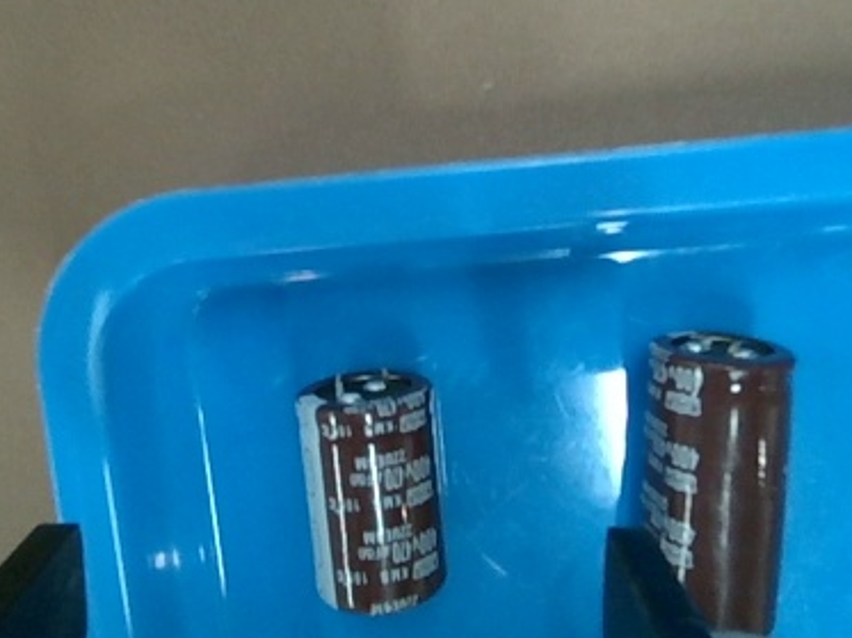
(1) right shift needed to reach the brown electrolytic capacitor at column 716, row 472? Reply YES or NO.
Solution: YES
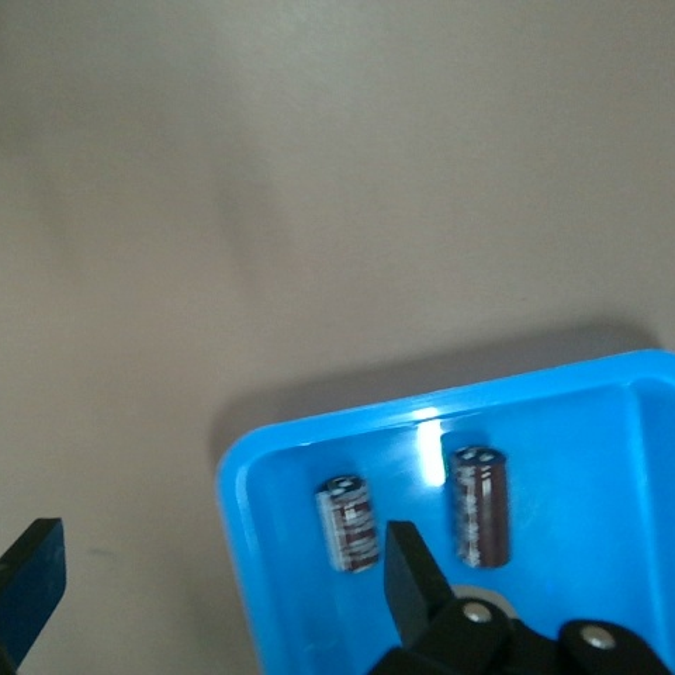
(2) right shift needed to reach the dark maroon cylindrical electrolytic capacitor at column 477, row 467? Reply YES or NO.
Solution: YES
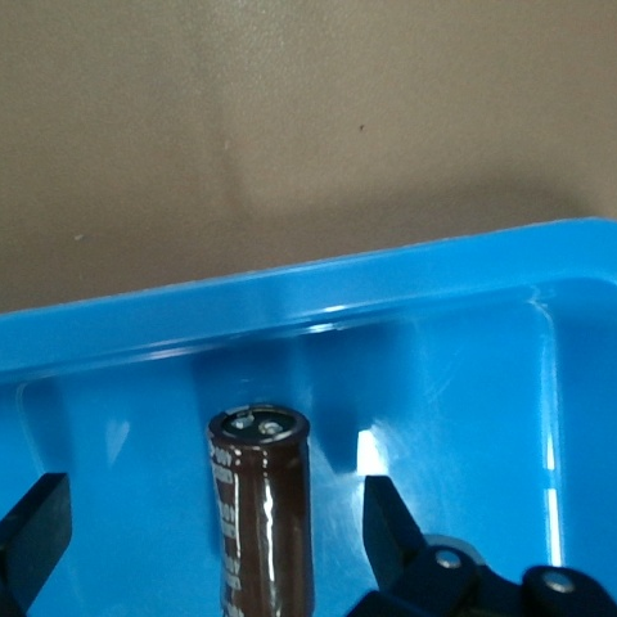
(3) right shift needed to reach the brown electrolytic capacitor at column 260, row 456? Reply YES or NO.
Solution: YES
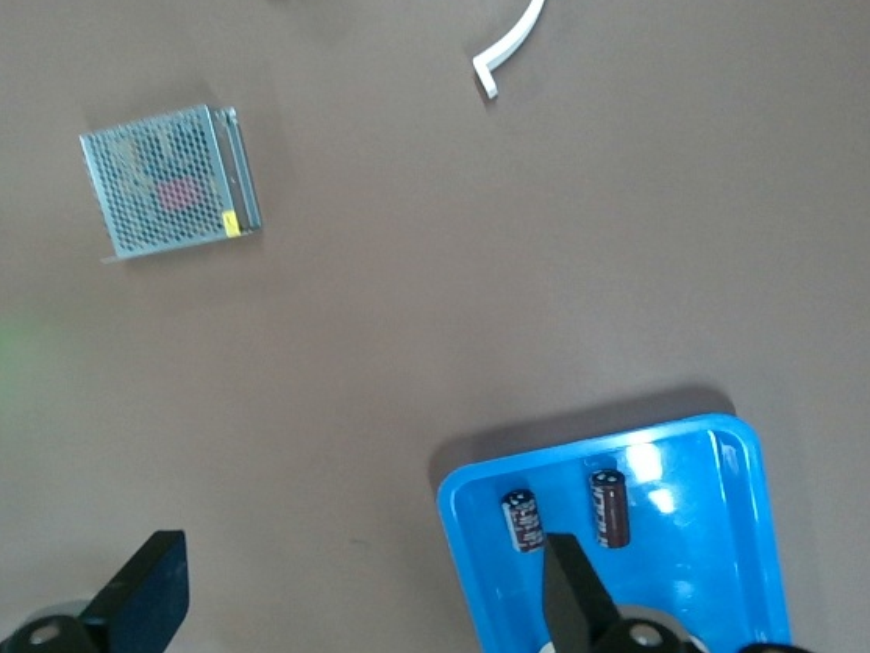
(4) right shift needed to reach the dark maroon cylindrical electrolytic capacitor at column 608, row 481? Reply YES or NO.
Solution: YES
